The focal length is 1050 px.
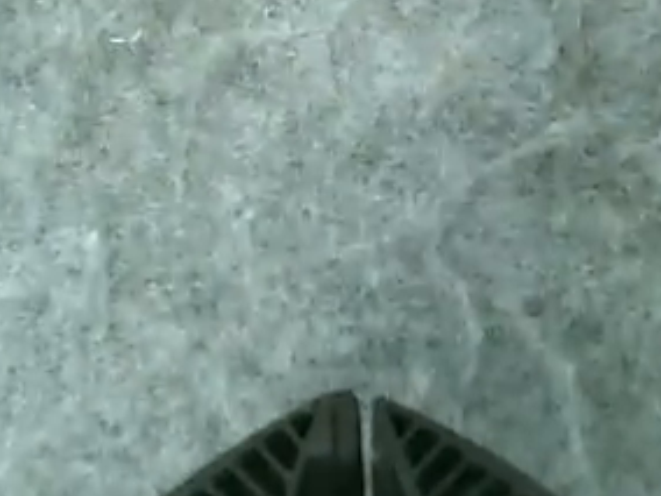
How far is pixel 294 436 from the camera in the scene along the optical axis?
12.4 cm

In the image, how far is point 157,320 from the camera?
16.2cm

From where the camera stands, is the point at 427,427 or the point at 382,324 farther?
the point at 382,324

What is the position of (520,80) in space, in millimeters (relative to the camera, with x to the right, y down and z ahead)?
(31, -27, 168)

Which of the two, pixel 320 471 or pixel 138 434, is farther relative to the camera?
pixel 138 434

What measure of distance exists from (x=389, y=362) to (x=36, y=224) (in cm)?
5.9

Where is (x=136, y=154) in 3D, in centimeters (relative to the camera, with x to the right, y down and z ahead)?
(-3.1, -1.5, 17.0)

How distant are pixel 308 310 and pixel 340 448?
0.041 m

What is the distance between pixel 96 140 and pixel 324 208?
3.8cm

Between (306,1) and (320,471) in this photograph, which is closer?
(320,471)

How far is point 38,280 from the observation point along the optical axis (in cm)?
16.6

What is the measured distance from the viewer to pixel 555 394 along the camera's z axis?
155 millimetres

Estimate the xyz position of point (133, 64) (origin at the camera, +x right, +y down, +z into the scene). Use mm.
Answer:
(-32, -30, 174)

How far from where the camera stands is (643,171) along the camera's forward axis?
163 millimetres

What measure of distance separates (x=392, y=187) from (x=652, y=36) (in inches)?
1.98

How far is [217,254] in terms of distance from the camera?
0.164 m

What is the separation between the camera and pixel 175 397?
0.522 feet

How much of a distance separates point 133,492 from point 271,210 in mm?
47

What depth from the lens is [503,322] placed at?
158 millimetres

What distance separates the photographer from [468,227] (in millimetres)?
162

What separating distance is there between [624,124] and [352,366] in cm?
5.8
